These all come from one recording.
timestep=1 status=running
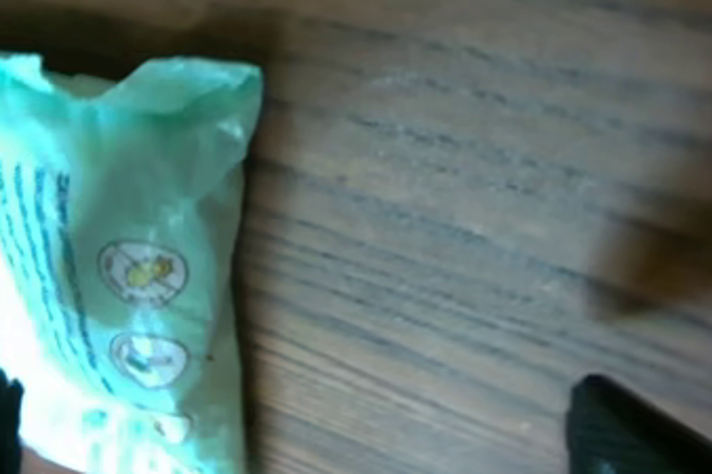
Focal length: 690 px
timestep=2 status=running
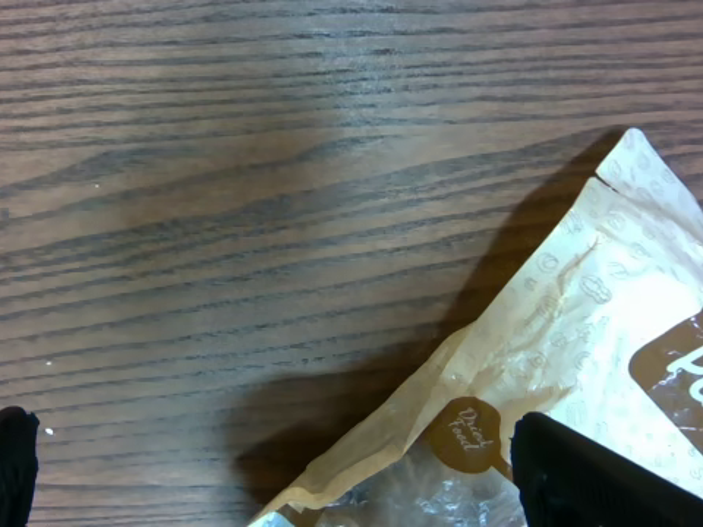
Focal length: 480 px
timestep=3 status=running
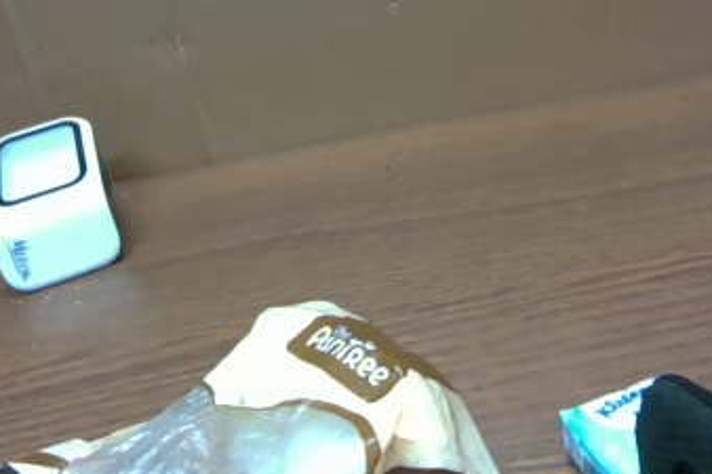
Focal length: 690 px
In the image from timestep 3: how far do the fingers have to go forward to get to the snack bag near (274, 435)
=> 147 millimeters
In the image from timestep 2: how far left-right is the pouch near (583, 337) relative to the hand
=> 85 millimeters right
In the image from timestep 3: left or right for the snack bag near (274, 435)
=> Left
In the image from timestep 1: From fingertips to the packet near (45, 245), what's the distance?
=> 44 millimeters
